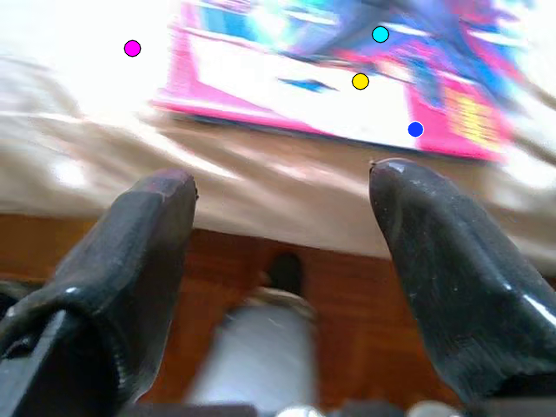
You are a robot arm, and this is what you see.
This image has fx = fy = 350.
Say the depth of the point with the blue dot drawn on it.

20.5cm

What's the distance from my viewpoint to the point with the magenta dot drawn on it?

22.5cm

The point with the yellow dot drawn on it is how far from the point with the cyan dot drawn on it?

3.1cm

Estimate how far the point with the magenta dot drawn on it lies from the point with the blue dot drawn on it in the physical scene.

18.7cm

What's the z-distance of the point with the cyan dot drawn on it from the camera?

20.9cm

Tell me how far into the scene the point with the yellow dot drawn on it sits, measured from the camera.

21.0cm

